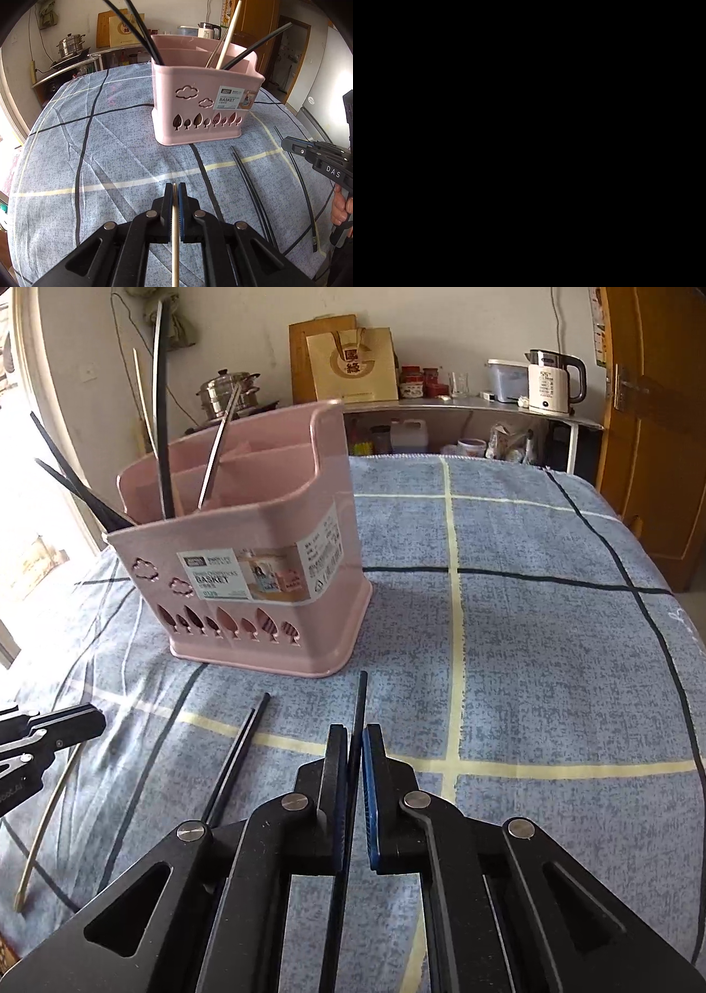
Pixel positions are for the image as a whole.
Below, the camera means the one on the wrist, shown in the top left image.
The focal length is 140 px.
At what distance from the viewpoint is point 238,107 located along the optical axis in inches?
6.50

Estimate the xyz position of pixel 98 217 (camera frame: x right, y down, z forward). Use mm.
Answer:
(-83, 72, 119)

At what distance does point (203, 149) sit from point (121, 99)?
0.200 meters

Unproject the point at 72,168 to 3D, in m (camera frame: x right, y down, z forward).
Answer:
(-0.145, 0.023, 0.152)

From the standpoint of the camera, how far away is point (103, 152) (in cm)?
17.2

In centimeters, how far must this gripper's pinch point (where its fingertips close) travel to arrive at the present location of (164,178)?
2.9

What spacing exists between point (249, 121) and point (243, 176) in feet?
0.431

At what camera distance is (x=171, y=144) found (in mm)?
190

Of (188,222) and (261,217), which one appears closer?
(188,222)

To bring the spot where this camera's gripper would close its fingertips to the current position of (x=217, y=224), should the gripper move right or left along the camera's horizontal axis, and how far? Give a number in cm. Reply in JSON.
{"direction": "right", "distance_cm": 2.5}

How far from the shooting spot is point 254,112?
263 mm

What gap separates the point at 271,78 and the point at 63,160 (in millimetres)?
3768

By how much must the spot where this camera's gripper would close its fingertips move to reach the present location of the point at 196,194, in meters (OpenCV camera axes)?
(0.026, 0.014, 0.016)

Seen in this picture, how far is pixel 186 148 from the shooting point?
0.615 feet

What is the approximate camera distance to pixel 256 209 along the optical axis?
13.5cm

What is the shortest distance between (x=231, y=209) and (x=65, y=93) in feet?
1.676

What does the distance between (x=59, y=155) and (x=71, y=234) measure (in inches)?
5.07

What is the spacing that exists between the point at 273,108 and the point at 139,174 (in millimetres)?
383

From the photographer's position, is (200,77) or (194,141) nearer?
(200,77)

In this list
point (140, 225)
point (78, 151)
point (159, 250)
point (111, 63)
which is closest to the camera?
point (140, 225)

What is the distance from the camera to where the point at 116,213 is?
125 mm

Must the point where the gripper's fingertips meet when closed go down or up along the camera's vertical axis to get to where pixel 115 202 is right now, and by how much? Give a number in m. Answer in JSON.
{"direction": "down", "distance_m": 0.021}

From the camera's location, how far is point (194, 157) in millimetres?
177

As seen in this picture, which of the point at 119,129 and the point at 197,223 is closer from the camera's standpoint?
the point at 197,223

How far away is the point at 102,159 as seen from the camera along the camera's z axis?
0.164m

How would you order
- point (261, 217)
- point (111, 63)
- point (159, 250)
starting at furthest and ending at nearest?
point (111, 63)
point (261, 217)
point (159, 250)

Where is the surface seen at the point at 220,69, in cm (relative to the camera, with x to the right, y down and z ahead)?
(5.1, -9.1, 12.4)
